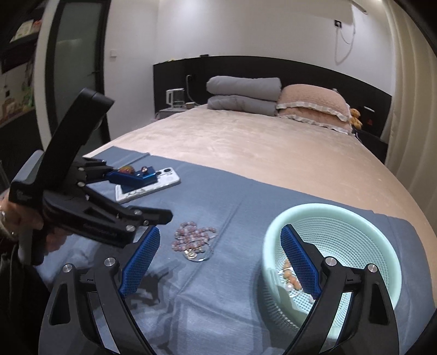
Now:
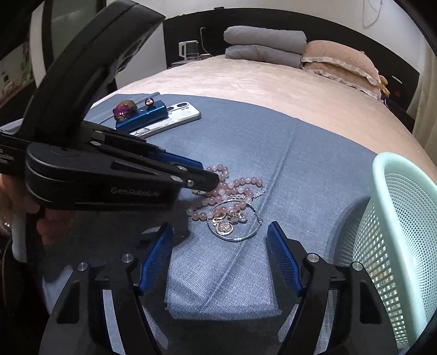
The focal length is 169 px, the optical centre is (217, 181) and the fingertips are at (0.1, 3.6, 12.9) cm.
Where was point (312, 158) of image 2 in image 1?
[255, 211]
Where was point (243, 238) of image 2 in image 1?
[201, 260]
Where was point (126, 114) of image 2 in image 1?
[127, 177]
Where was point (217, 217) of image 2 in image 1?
[187, 249]
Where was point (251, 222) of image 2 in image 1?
[207, 252]
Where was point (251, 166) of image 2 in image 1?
[210, 219]
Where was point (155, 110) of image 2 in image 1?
[149, 176]
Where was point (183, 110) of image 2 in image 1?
[168, 175]
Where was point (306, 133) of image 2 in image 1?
[256, 191]
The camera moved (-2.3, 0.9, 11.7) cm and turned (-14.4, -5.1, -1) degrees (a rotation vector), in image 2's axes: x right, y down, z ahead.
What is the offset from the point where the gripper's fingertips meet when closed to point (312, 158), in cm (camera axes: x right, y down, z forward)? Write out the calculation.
In image 1: (255, 211)
Lens distortion: too large to triangulate
Depth ≈ 19.0 cm
Right of the camera ≈ 12.1 cm
Down from the camera ≈ -3.0 cm
From the fingertips = (right, down, depth) − fingertips = (12.1, -3.0, 19.0) − (0.1, 3.6, 12.9) = (12.0, -6.6, 6.1) cm
Is that point where the fingertips would close? no
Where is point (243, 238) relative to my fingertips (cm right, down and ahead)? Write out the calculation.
In image 1: (201, 260)
Lens distortion: too large to triangulate
Depth ≈ 12.5 cm
Right of the camera ≈ 2.0 cm
Down from the camera ≈ 4.4 cm
From the fingertips = (right, down, depth) − fingertips = (2.0, 4.4, 12.5) − (0.1, 3.6, 12.9) = (1.9, 0.8, -0.4) cm
Is that point where the fingertips would close? yes
